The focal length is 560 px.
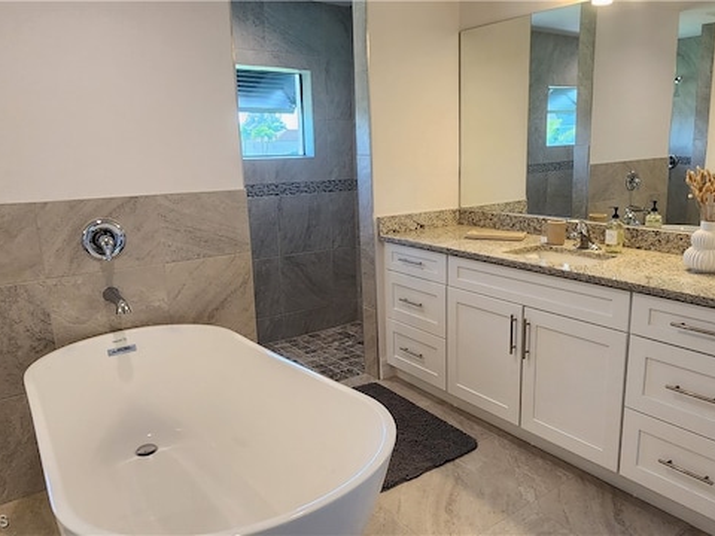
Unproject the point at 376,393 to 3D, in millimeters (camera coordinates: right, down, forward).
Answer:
(107, 701, 3122)

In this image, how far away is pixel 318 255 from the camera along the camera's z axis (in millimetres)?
4184

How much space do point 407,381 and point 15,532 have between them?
192cm

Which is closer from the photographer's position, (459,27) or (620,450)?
(620,450)

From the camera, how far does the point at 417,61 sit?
310 centimetres

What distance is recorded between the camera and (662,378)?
1868mm

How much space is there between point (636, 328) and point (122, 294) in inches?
81.7

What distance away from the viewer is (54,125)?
2.25 meters

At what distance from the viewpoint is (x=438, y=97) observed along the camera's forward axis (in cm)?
320

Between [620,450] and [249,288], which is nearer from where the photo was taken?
[620,450]

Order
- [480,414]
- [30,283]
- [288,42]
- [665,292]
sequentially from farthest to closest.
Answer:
[288,42], [480,414], [30,283], [665,292]

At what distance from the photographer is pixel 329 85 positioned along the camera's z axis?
3970 mm

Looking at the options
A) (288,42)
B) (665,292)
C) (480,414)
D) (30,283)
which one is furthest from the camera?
(288,42)

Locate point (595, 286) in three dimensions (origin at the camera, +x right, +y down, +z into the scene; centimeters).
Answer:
(89, 7, 203)

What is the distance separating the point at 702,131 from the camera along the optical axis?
2258mm

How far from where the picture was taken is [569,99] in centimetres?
280

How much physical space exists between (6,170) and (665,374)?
2493 mm

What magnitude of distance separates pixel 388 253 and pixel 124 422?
153 centimetres

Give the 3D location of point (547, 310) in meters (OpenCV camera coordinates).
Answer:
(0.78, 0.17, 2.24)

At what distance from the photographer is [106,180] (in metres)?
2.37

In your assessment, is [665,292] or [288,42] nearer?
[665,292]

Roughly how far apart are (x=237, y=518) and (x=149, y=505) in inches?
13.8

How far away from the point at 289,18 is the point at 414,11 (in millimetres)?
1067
